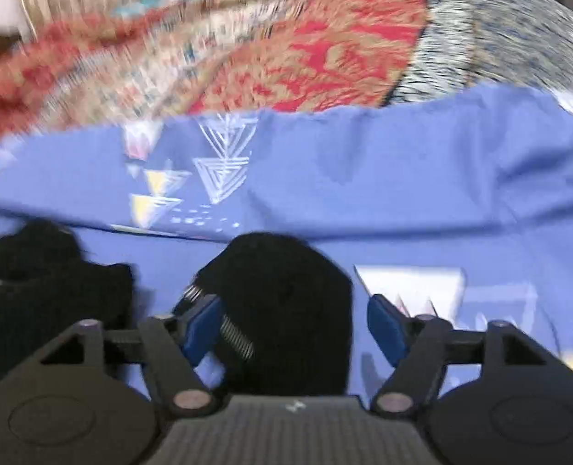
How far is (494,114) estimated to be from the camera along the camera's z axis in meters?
0.19

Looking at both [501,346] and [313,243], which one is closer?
[501,346]

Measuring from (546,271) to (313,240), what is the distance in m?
0.11

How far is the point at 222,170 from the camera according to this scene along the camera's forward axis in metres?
0.21

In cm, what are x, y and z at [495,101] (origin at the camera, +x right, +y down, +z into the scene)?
(14.0, -8.8, 18.9)

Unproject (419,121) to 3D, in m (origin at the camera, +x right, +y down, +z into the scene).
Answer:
(0.081, -0.068, 0.193)

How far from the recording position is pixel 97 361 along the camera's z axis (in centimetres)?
6.9

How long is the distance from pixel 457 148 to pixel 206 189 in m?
0.15

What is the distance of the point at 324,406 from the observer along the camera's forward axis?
0.190 feet

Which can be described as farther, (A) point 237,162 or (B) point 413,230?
(A) point 237,162

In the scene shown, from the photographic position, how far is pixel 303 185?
192mm

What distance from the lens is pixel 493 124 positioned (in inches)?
7.22

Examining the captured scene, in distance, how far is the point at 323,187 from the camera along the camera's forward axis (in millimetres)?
188

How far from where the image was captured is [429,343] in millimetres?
78

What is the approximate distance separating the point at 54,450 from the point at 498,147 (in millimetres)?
237

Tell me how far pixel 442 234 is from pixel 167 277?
13.6cm

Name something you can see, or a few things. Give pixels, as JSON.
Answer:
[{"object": "pants", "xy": [287, 306]}]

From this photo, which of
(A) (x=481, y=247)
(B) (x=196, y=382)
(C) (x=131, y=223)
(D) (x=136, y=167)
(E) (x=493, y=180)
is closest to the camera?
(B) (x=196, y=382)
